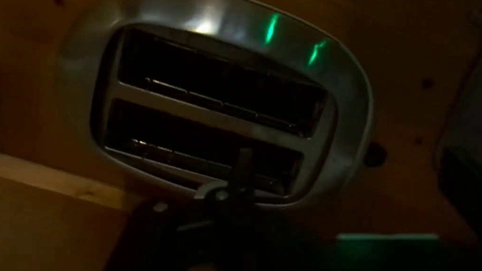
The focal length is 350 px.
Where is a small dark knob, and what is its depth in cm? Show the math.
Location: (375, 155)
Endpoints: (371, 167), (380, 144)
Apparent size = sqrt((380 - 371)^2 + (167 - 144)^2) = 25 px
True size: about 2.1 cm
Distance from the camera = focal length * true size / apparent size = 350 * 2.1 / 25 = 29.4 cm
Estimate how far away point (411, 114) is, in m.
0.436
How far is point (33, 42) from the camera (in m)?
0.391
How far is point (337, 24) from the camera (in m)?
0.400
